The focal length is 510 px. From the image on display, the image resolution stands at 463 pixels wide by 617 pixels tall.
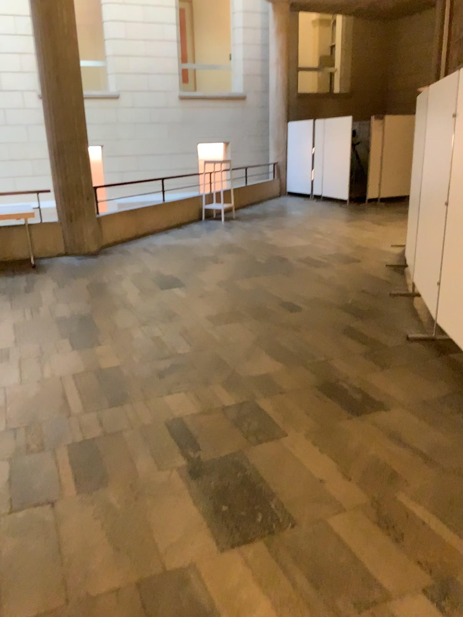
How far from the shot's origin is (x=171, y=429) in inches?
112

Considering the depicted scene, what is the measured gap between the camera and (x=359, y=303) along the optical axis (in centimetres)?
494

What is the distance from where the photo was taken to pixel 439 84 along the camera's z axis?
4.16 meters

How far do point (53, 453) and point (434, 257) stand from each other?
3.35m

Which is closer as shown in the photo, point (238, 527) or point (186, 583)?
point (186, 583)

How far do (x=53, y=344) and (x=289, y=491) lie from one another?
2.52 metres

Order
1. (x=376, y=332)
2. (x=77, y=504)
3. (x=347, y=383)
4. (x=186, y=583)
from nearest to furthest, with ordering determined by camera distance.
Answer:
(x=186, y=583)
(x=77, y=504)
(x=347, y=383)
(x=376, y=332)

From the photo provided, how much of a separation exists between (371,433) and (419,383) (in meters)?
0.76

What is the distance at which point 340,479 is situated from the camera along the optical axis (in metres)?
2.40

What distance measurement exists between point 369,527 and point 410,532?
0.16 meters

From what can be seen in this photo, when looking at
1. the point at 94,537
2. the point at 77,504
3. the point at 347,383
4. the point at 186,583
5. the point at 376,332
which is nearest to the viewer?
the point at 186,583

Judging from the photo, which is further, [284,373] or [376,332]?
[376,332]

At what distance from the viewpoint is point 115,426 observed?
291 cm

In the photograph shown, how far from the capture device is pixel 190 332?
14.1 feet

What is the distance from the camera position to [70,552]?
202cm

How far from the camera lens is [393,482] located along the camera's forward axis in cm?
237

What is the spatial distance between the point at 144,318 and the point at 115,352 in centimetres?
69

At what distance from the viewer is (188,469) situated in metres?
2.49

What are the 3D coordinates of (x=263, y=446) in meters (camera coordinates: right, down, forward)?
(0.17, 0.75, 2.69)

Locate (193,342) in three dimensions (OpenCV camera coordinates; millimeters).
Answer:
(-300, 323, 4102)

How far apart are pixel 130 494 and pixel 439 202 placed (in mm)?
3303

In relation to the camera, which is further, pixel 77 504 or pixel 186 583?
pixel 77 504

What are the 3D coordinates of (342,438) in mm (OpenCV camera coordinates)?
(594, 727, 2730)
